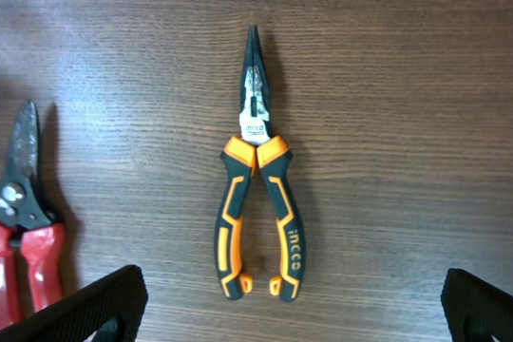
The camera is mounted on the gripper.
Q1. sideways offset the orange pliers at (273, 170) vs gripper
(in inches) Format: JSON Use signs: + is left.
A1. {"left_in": 0.5}

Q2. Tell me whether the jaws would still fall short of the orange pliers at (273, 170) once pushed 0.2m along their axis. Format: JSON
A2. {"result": false}

